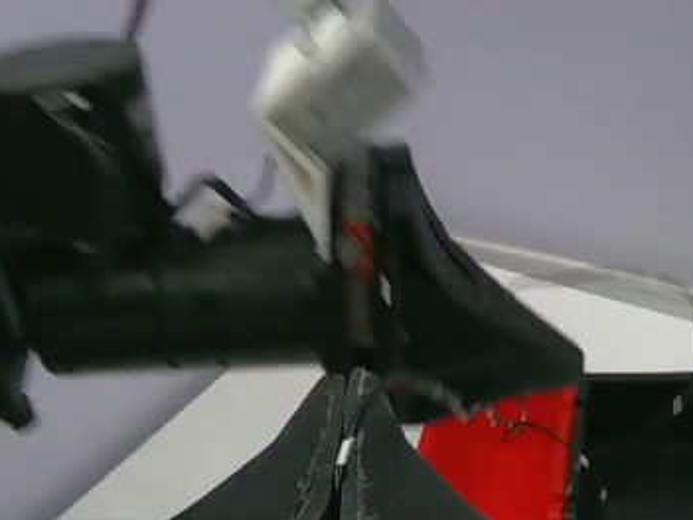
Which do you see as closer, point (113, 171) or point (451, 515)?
point (451, 515)

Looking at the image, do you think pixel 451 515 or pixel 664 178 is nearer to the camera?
pixel 451 515

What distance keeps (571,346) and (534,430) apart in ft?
1.248

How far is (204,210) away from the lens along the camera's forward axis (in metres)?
0.285

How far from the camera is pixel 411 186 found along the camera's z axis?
0.269 m

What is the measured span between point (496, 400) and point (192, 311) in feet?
0.422

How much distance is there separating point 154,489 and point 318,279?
0.602 meters

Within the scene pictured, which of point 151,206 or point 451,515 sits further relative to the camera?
point 151,206

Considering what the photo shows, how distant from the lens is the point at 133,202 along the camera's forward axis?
0.868ft

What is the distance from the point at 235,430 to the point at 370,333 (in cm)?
58.8

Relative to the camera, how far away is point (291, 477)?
0.092 metres

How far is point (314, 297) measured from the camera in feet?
0.871

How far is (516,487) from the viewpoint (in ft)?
2.129

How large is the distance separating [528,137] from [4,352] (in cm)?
65.5

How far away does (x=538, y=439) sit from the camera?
676 millimetres

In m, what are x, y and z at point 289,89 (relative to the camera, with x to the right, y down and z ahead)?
(-0.016, -0.047, 0.222)

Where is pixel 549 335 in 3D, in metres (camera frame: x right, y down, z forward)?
(0.082, 0.030, 0.309)

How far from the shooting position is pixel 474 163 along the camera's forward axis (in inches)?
35.64

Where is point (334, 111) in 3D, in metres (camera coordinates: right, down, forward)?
(-0.003, -0.042, 0.225)

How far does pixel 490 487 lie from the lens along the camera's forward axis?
0.657 meters

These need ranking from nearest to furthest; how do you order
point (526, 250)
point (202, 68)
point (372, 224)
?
point (372, 224) < point (202, 68) < point (526, 250)

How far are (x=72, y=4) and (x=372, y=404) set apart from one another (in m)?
0.703

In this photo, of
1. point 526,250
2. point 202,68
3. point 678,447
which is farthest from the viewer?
point 526,250
